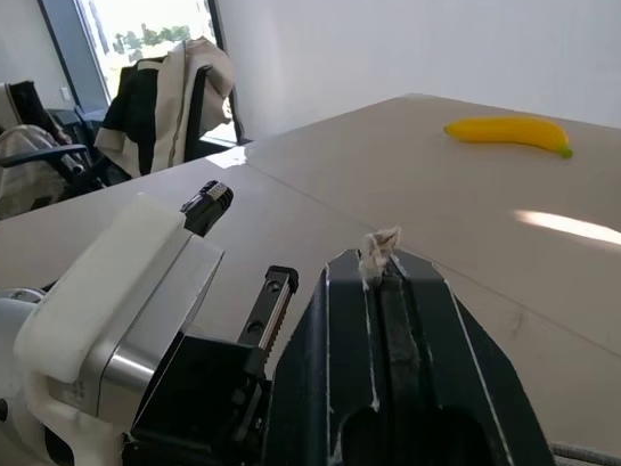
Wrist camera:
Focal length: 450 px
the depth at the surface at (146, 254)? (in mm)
114

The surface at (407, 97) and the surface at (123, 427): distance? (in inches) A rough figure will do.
30

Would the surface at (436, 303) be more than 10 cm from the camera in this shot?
no

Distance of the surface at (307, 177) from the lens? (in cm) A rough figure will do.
57

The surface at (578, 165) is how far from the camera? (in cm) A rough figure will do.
48

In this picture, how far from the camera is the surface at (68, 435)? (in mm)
121

